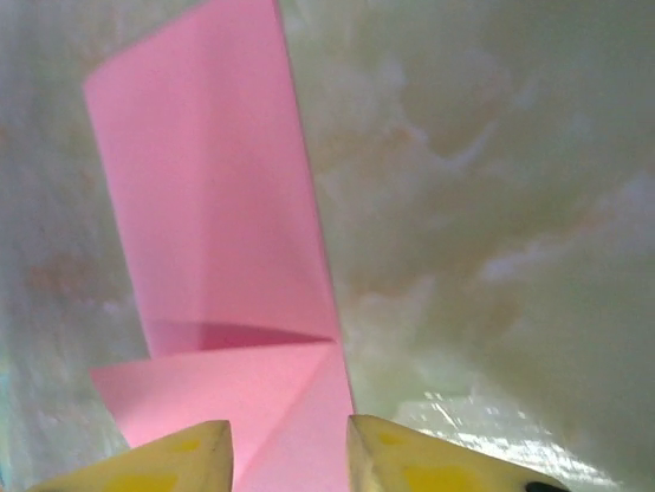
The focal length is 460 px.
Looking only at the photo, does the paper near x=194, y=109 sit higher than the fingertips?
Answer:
Yes.
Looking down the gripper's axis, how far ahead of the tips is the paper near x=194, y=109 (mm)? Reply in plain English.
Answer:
Moving straight along its axis, the tool tip reaches the level of the paper near x=194, y=109 after 81 millimeters.
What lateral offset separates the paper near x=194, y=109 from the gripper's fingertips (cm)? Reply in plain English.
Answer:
The arm's lateral step to align the jaws with the paper near x=194, y=109 is 2.9 centimeters left.
